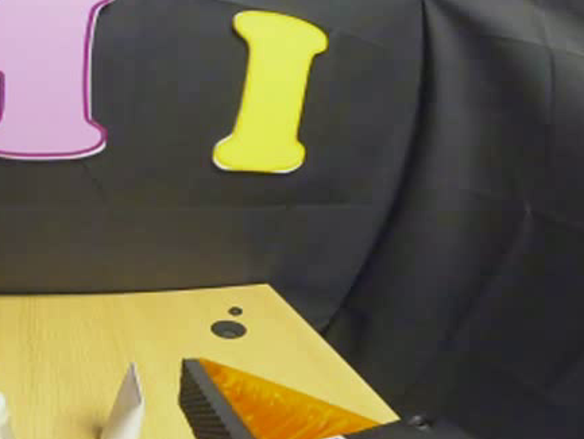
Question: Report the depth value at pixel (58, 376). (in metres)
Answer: 0.443 metres

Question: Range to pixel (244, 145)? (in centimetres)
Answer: 64.8 centimetres

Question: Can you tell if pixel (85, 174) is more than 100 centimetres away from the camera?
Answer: No

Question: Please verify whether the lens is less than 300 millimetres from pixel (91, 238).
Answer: No

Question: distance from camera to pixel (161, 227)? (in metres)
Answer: 0.628 metres

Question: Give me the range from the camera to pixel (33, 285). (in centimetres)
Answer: 54.4 centimetres

